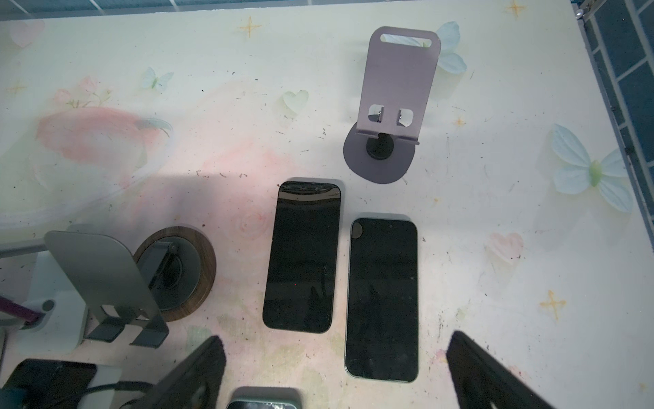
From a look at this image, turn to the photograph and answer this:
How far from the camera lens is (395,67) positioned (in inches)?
7.90

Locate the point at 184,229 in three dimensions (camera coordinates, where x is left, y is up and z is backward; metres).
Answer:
(0.164, -0.019, -0.259)

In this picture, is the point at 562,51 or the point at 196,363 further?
the point at 562,51

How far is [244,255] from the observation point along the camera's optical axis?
0.258m

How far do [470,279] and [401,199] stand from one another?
107 mm

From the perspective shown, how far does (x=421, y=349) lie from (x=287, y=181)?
0.218 meters

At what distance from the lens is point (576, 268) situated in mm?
246

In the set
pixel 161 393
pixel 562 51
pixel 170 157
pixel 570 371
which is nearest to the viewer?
pixel 161 393

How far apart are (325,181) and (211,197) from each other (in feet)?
0.449

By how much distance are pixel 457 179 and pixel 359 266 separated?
0.501ft

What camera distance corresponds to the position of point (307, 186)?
0.871 ft

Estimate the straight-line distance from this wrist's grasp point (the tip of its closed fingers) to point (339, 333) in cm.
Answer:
15.7

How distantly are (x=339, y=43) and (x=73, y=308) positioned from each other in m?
0.434

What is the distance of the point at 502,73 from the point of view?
30.5 cm

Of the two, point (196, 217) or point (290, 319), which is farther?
point (196, 217)

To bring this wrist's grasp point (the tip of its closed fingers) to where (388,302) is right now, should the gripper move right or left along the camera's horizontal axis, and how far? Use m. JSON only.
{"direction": "right", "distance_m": 0.060}

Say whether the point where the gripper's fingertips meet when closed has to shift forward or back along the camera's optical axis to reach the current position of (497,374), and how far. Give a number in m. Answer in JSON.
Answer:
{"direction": "back", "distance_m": 0.026}

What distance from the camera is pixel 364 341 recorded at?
9.07 inches

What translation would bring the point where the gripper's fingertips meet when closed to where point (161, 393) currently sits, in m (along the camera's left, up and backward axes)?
(0.049, 0.002, 0.029)

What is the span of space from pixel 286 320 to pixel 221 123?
9.43 inches

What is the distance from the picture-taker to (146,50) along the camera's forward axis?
13.00 inches

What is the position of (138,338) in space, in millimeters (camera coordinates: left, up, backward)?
(169, -104, -202)

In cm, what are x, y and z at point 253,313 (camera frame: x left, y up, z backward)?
(8.0, -10.0, -24.3)

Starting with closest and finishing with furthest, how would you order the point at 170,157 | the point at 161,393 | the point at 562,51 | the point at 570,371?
the point at 161,393 < the point at 570,371 < the point at 170,157 < the point at 562,51

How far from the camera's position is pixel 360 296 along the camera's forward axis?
0.239 meters

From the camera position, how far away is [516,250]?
0.252 metres

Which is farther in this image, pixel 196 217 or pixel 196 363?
pixel 196 217
